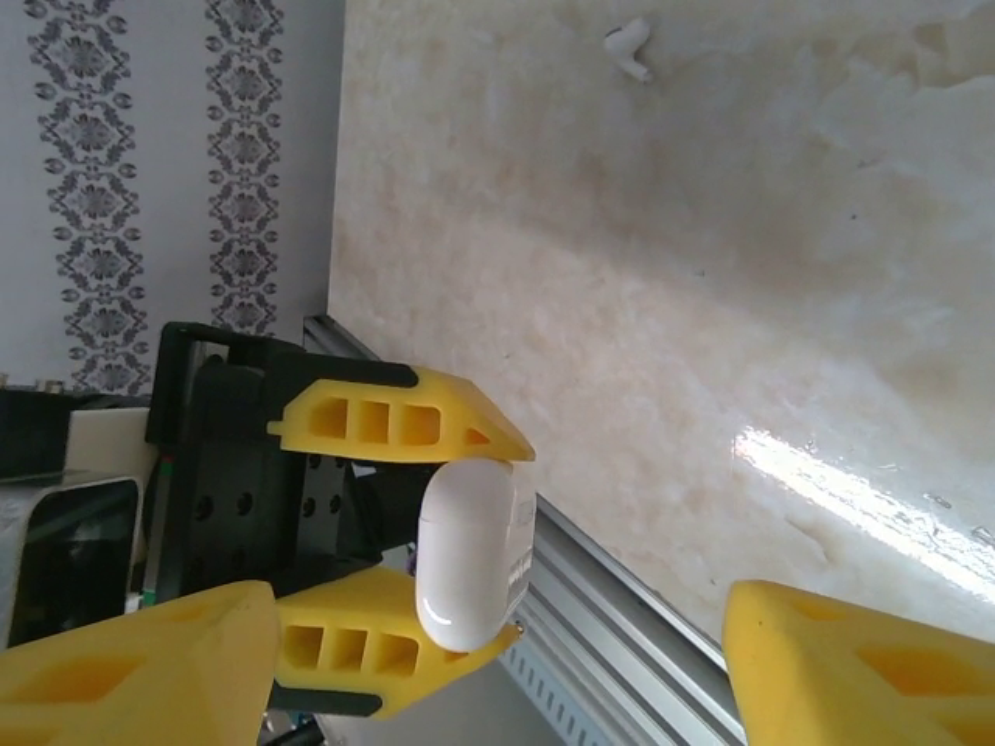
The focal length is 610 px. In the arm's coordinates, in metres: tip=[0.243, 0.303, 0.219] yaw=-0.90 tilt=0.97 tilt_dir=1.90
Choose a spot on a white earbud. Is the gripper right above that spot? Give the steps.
White earbud: at (624, 39)
Where the gripper would land: (972, 421)
Error right in the picture ≈ -0.160 m
Error up in the picture ≈ 0.169 m
Picture right, in the arm's axes = (cos(yaw), sin(yaw)) = (cos(-0.90), sin(-0.90)) = (0.622, -0.783)
Picture up, in the arm's axes = (-sin(yaw), cos(yaw)) = (0.783, 0.622)
Move = error right * picture right + error up * picture up = -0.160 * (0.622, -0.783) + 0.169 * (0.783, 0.622) = (0.033, 0.230) m
Target = tip + move = (0.243, 0.303) + (0.033, 0.230) = (0.276, 0.533) m
Distance to move = sqrt(0.033^2 + 0.230^2) = 0.232 m
Lined up (within 0.02 m)? 0.232 >= 0.02, so no
